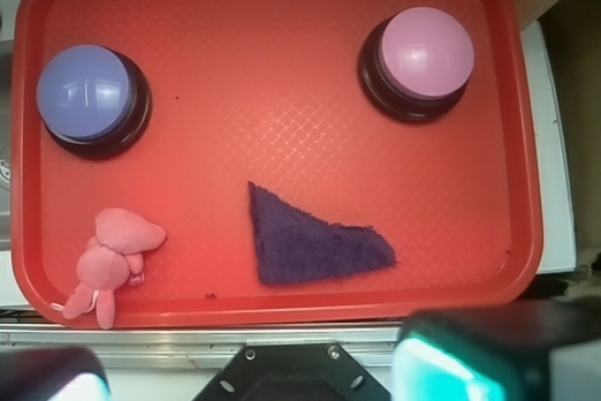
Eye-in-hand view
The physical width of the lavender-blue button located at (x=85, y=95) comes out to 7cm.
The z-distance from the camera to the dark purple cloth is 28cm.
